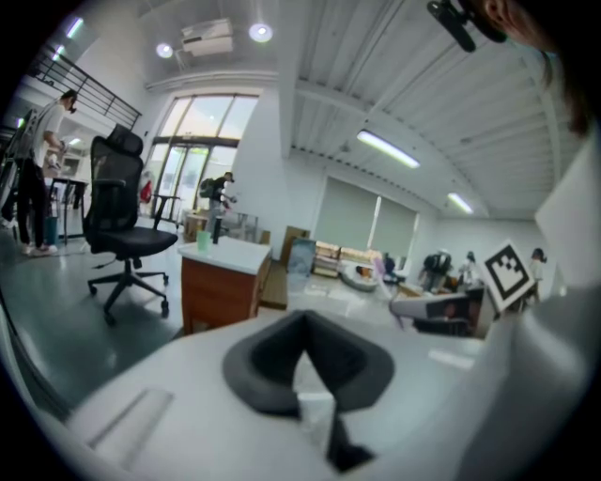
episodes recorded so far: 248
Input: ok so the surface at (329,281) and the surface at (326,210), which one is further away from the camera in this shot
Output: The surface at (326,210).
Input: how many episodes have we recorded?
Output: We've recorded 248 episodes so far.
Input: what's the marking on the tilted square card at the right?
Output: a black and white blocky fiducial-style pattern
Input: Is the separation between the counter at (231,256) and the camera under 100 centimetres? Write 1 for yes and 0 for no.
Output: 1
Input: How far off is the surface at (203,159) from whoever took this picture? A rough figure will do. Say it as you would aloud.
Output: Three hundred fifteen centimetres.
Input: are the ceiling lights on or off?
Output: They're on.
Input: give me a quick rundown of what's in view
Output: It's a fisheye view of a bright, high-ceilinged workspace with a dark gripper over a pale surface in front. There's a black swivel chair and a wooden cabinet with a white top on the left, with a railing above. Several people are standing around the room, and there's clutter along the back wall.
